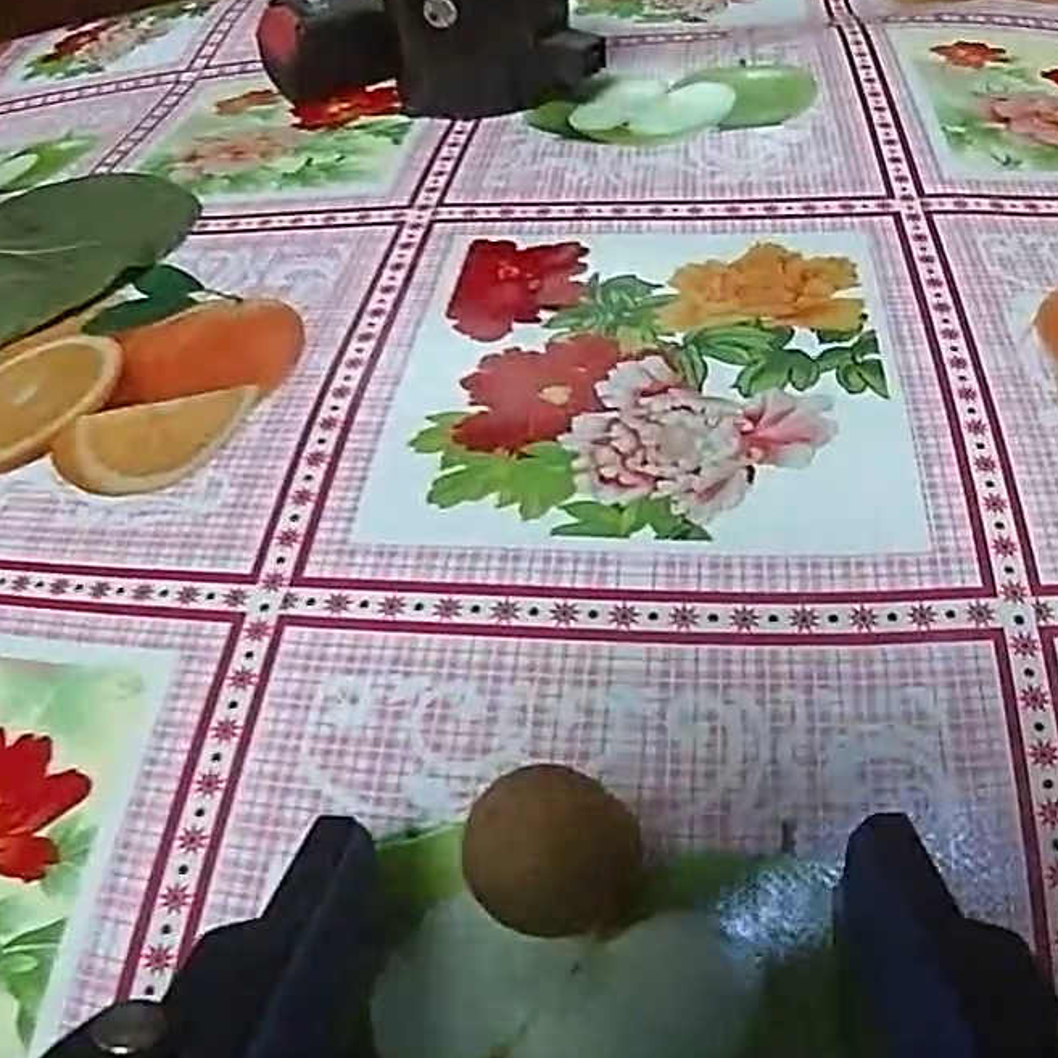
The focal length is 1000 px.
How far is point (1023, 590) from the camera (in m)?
0.138
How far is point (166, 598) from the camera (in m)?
0.148
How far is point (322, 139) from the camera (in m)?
0.252
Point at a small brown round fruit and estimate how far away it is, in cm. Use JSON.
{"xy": [554, 852], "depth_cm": 10.4}
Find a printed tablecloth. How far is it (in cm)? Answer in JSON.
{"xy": [667, 688], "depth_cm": 13.5}
